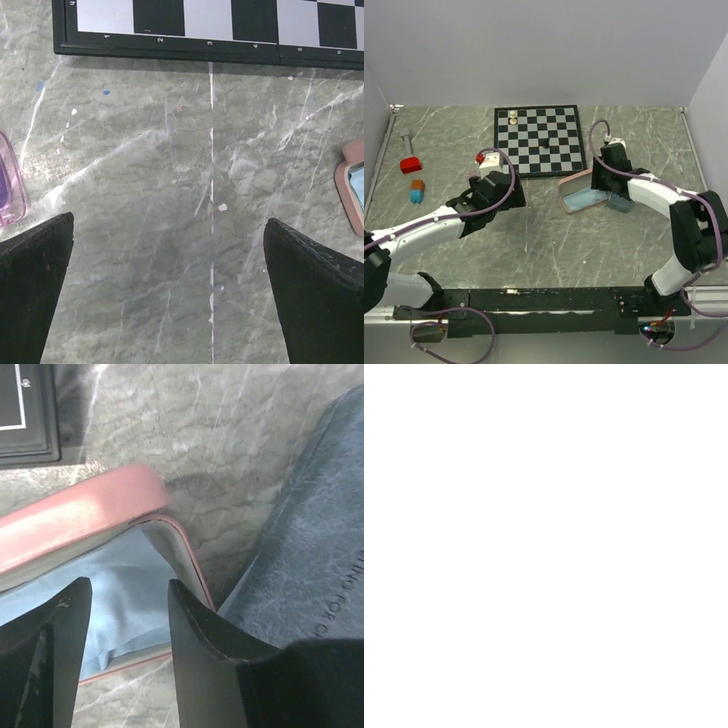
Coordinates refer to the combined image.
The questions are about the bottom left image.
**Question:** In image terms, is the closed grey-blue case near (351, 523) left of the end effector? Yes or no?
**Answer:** no

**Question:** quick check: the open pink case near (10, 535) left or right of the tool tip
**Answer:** left

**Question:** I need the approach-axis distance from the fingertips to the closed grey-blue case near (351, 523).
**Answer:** 0.5cm

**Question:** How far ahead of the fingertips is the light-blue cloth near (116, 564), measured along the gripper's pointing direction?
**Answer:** 1.8cm

